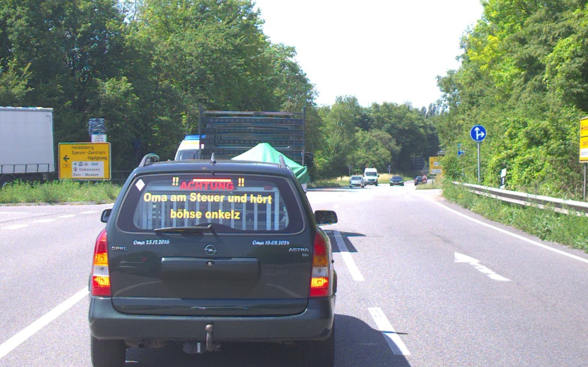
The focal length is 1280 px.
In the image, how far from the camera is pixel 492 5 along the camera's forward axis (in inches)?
2148

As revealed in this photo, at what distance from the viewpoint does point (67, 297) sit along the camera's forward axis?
13.3 meters

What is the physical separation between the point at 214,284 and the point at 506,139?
41.4 meters

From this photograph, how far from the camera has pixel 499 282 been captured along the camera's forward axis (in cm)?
1566

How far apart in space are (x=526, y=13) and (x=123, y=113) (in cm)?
3106

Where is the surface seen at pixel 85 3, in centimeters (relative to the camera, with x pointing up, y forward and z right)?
(1023, 7307, -1187)

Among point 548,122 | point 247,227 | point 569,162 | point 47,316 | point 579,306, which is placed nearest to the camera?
point 247,227

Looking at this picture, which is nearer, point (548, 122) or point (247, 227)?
point (247, 227)

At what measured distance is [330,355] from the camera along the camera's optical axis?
8310mm

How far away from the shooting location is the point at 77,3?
73.3 m

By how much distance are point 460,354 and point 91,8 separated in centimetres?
7180

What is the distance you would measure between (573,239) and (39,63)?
163 feet

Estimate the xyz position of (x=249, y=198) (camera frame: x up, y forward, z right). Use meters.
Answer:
(-0.10, 8.95, -0.31)

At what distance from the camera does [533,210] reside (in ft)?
98.5

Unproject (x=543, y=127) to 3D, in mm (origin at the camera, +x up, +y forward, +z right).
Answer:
(1973, 45076, 8767)

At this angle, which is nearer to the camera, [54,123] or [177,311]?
[177,311]

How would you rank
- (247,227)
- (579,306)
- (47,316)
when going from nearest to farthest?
(247,227)
(47,316)
(579,306)

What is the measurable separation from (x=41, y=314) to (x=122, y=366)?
3520 mm

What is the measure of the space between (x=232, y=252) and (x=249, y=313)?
390 millimetres

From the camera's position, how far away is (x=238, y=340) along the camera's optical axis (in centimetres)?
793

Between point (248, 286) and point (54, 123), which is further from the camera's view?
point (54, 123)

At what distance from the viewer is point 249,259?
797 centimetres

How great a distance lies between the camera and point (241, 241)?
8.00 meters
